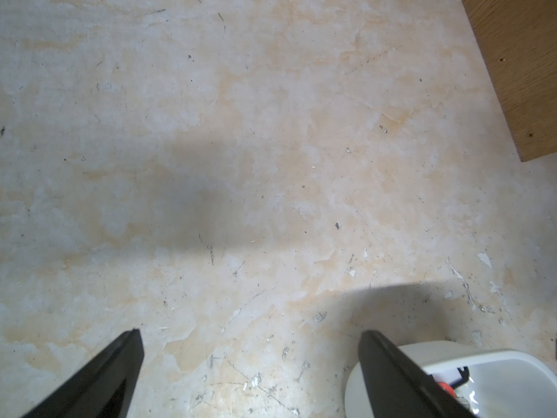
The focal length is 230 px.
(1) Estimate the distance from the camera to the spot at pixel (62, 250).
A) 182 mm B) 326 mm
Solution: A
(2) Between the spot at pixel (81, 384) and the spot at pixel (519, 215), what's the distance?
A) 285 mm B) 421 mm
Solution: B
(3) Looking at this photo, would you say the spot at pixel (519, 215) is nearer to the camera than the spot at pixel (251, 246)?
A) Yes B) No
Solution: B
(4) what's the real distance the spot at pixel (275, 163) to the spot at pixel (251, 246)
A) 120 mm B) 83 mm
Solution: B
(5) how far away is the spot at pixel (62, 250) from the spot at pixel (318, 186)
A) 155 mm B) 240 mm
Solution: B
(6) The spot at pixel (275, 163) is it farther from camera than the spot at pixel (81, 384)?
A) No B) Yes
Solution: B
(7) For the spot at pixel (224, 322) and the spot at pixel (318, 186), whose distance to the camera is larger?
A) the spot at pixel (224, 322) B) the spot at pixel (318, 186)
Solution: B
